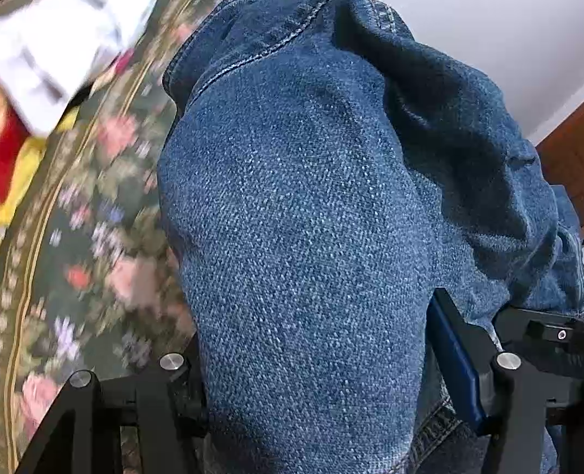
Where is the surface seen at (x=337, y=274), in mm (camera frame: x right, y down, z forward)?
(10, 9, 77)

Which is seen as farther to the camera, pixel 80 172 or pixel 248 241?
pixel 80 172

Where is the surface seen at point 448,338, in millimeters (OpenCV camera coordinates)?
(43, 30, 84)

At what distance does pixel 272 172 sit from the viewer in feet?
0.270

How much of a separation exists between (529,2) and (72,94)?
188.1 cm

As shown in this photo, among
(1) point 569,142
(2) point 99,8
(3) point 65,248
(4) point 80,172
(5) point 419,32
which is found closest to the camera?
(3) point 65,248

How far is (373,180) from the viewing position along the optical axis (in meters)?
0.085

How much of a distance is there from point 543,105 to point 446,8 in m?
1.088

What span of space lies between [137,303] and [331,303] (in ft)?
0.757

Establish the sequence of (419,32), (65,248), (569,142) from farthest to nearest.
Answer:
1. (569,142)
2. (419,32)
3. (65,248)

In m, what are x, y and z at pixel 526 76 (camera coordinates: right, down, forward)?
(1.360, -0.942, 1.449)

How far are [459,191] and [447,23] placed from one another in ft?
5.320

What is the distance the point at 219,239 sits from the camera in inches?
3.12

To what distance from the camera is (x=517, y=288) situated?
5.33 inches

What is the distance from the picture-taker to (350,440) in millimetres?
70

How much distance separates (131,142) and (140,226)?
93mm

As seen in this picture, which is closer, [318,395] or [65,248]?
[318,395]

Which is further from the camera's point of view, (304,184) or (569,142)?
(569,142)

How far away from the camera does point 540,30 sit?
116.2 centimetres

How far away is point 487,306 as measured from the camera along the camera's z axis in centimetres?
12.5

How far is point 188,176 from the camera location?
0.087 metres

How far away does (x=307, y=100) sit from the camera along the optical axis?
90 millimetres

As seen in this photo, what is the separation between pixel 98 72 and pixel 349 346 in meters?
0.450
